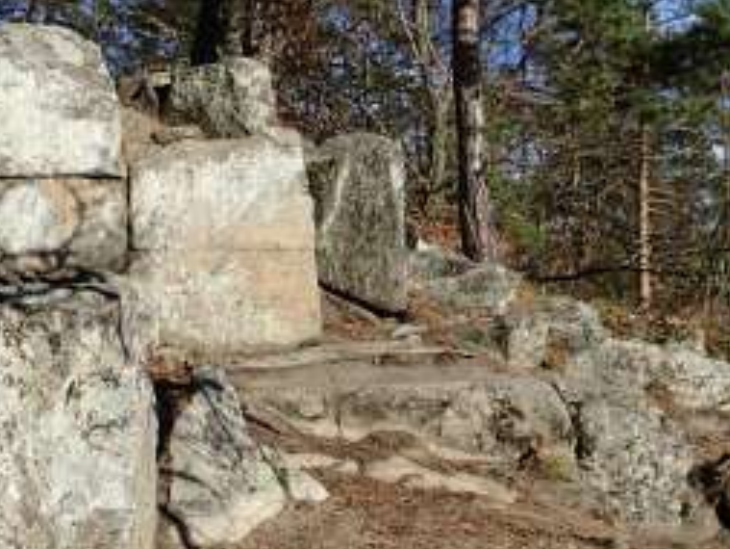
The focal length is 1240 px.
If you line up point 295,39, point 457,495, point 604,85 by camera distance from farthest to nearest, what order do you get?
1. point 295,39
2. point 604,85
3. point 457,495

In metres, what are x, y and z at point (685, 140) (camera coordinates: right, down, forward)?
(4.93, -2.07, 18.96)

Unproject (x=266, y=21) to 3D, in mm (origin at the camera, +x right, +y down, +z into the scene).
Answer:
(-1043, -2683, 13040)

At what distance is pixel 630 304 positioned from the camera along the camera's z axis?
53.7ft

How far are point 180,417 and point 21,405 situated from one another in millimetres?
1061

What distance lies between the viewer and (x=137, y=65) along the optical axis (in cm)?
2099

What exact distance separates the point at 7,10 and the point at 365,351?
675 inches

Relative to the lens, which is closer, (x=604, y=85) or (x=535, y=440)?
(x=535, y=440)

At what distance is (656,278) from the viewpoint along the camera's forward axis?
56.6 feet

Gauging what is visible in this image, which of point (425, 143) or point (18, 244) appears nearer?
point (18, 244)

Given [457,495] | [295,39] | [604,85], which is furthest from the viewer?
[295,39]

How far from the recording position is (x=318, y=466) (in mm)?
5725

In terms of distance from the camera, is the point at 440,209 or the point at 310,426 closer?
the point at 310,426

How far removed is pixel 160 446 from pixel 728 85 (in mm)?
12503

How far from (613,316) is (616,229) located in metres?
6.63

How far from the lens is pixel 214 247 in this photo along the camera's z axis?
22.9ft

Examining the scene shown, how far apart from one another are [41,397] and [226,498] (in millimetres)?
1045

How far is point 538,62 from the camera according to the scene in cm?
1735

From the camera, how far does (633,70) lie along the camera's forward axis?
13862 mm

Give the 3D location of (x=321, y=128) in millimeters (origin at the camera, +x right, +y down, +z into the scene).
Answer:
(-614, -2075, 17565)

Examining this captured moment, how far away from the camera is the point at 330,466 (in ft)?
18.9

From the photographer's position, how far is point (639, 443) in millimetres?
6668

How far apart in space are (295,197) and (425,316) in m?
1.56
